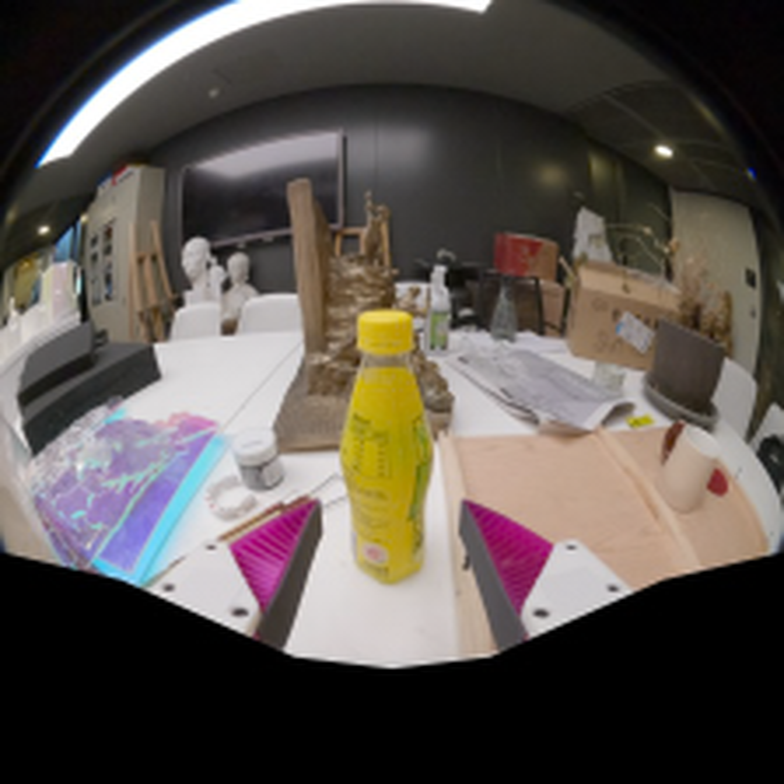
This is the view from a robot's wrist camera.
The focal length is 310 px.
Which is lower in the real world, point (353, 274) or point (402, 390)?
It's point (402, 390).

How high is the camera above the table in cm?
It's 25.9 cm up.

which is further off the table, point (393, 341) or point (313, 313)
It's point (393, 341).

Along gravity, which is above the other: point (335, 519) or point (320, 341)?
It's point (320, 341).

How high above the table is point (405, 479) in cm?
It's 12.9 cm up.

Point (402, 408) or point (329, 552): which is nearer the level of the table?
It's point (329, 552).

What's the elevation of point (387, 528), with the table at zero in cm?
Its height is 8.5 cm.

